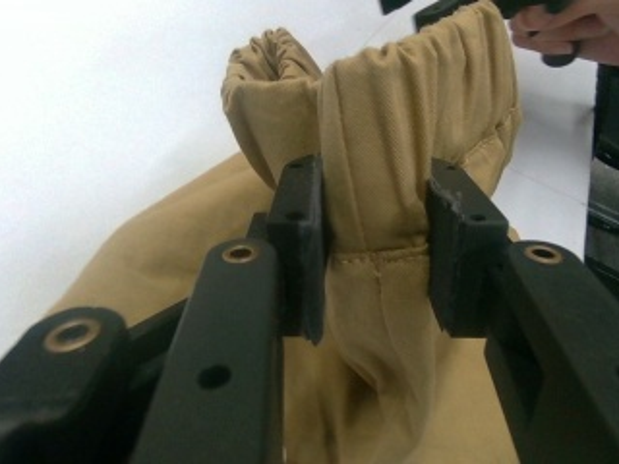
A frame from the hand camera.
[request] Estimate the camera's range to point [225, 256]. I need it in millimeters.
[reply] about 80 millimeters
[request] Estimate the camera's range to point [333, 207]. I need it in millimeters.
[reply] about 105 millimeters
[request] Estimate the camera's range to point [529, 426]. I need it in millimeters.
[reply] about 66 millimeters
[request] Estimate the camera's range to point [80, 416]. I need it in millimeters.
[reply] about 54 millimeters
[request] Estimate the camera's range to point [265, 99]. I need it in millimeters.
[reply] about 108 millimeters
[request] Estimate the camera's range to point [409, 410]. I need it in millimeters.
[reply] about 131 millimeters
